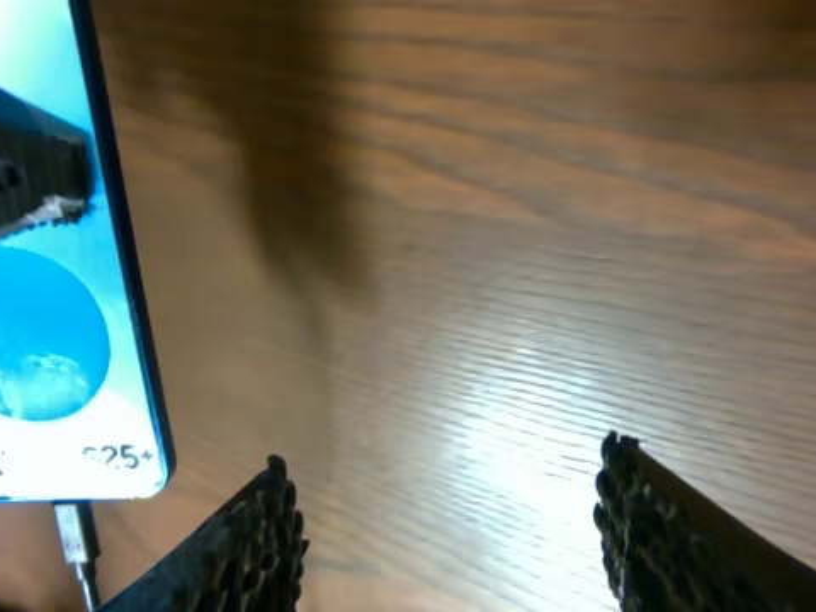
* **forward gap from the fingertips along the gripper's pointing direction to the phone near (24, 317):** 0.074 m
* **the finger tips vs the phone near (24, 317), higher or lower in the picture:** lower
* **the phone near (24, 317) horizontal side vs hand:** left
